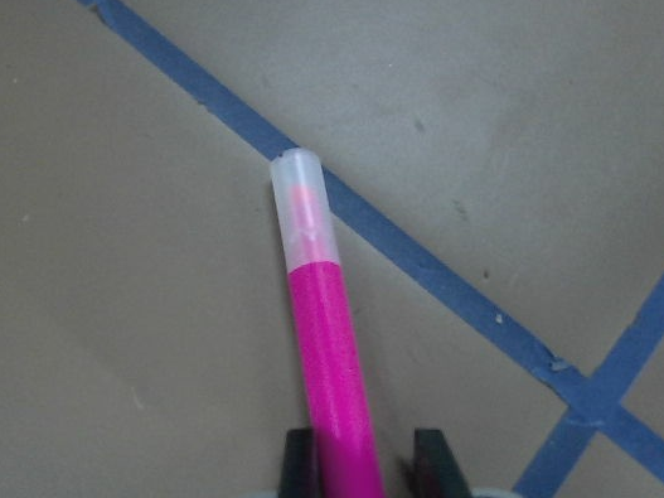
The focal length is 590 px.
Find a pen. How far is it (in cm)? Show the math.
Pixel: (332, 368)
Opposite edges: (302, 360), (356, 350)
Span in the image = √((356 - 302)² + (360 - 350)²) = 55 px
True span ≈ 1.5 cm
Depth = focal length · true span / span in the image = 590 · 1.5 / 55 = 16.1 cm
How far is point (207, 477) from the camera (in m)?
0.16
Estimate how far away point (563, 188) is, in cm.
18.7
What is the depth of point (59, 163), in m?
0.18
